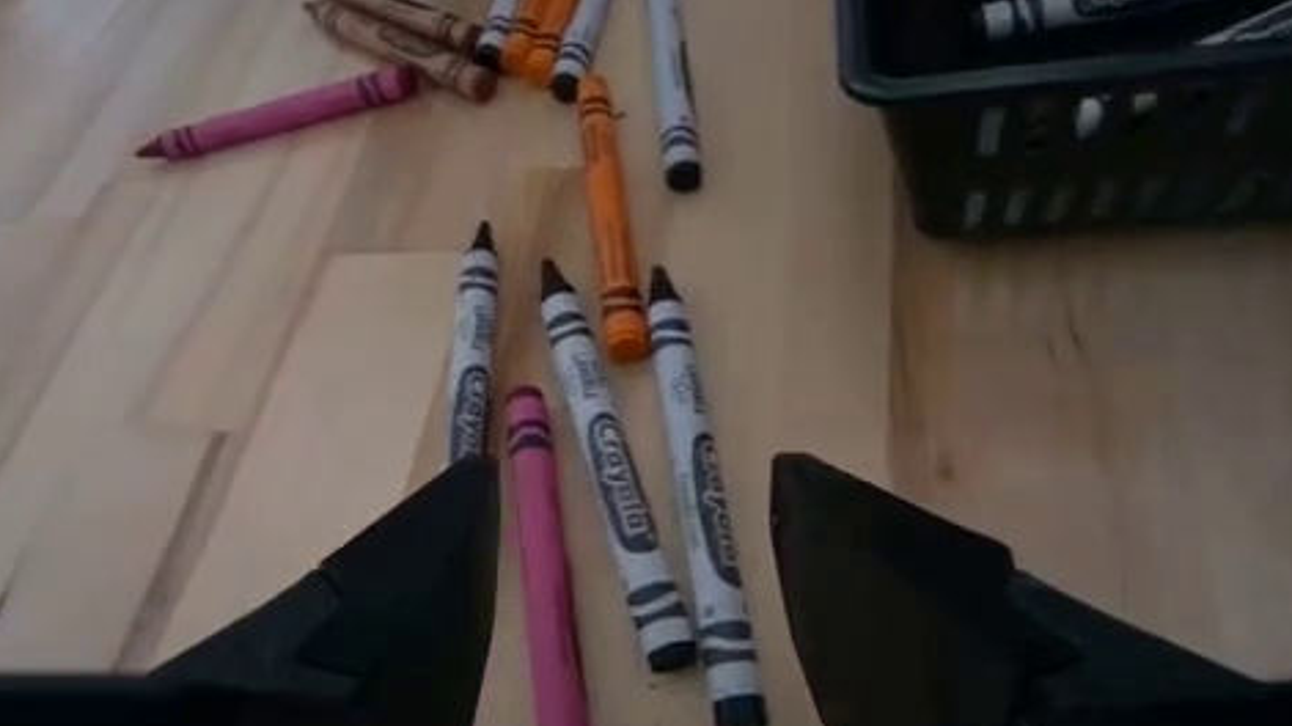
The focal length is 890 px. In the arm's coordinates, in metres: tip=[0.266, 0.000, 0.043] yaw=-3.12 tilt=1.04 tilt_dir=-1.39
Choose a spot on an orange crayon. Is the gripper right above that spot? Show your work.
Orange crayon: at (622, 298)
Going straight down, the gripper lands at: (704, 631)
Gap right in the image ≈ -0.011 m
Gap up in the image ≈ 0.069 m
Image right, in the arm's axes = (cos(yaw), sin(yaw)) = (cos(-3.12), sin(-3.12)) = (-1.000, -0.022)
Image up, in the arm's axes = (-sin(yaw), cos(yaw)) = (0.022, -1.000)
Move = gap right * image right + gap up * image up = -0.011 * (-1.000, -0.022) + 0.069 * (0.022, -1.000) = (0.013, -0.069) m
Goal = tip + move = (0.266, 0.000) + (0.013, -0.069) = (0.279, -0.069) m
Distance to move = sqrt(0.013^2 + (-0.069)^2) = 0.070 m
Lined up (within 0.02 m)? 0.070 >= 0.02, so no
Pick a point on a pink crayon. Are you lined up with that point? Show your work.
Pink crayon: at (388, 86)
Going straight down, the gripper lands at: (704, 631)
Gap right in the image ≈ -0.074 m
Gap up in the image ≈ 0.160 m
Image right, in the arm's axes = (cos(yaw), sin(yaw)) = (cos(-3.12), sin(-3.12)) = (-1.000, -0.022)
Image up, in the arm's axes = (-sin(yaw), cos(yaw)) = (0.022, -1.000)
Move = gap right * image right + gap up * image up = -0.074 * (-1.000, -0.022) + 0.160 * (0.022, -1.000) = (0.078, -0.158) m
Goal = tip + move = (0.266, 0.000) + (0.078, -0.158) = (0.344, -0.158) m
Distance to move = sqrt(0.078^2 + (-0.158)^2) = 0.176 m
Lined up (within 0.02 m)? 0.176 >= 0.02, so no
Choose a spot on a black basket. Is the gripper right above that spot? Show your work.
Black basket: at (1287, 130)
Going straight down, the gripper lands at: (704, 631)
Gap right in the image ≈ 0.098 m
Gap up in the image ≈ 0.055 m
Image right, in the arm's axes = (cos(yaw), sin(yaw)) = (cos(-3.12), sin(-3.12)) = (-1.000, -0.022)
Image up, in the arm's axes = (-sin(yaw), cos(yaw)) = (0.022, -1.000)
Move = gap right * image right + gap up * image up = 0.098 * (-1.000, -0.022) + 0.055 * (0.022, -1.000) = (-0.097, -0.057) m
Goal = tip + move = (0.266, 0.000) + (-0.097, -0.057) = (0.169, -0.057) m
Distance to move = sqrt((-0.097)^2 + (-0.057)^2) = 0.113 m
Lined up (within 0.02 m)? 0.113 >= 0.02, so no
